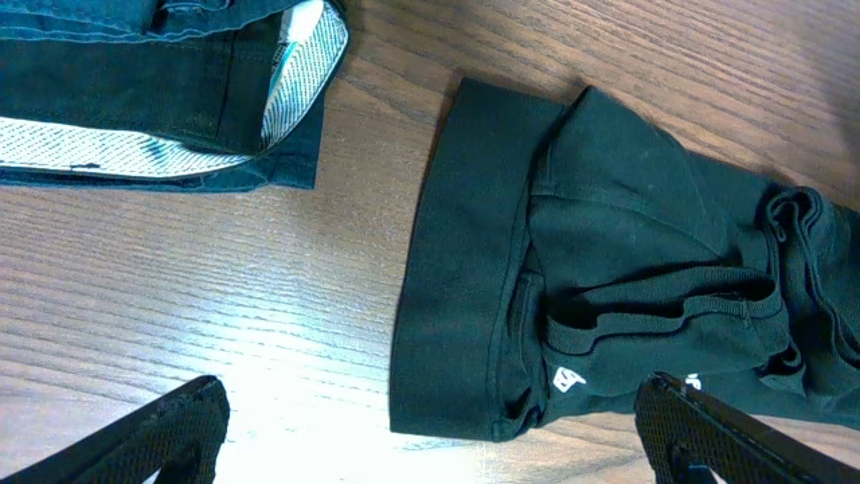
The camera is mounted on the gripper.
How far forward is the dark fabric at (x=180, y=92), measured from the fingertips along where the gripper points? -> Looks like 4 in.
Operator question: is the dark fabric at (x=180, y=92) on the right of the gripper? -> No
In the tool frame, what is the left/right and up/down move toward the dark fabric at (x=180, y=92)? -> You'd move 4 in to the left and 2 in up.
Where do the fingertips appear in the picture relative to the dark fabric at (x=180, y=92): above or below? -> The fingertips appear below the dark fabric at (x=180, y=92) in the picture.
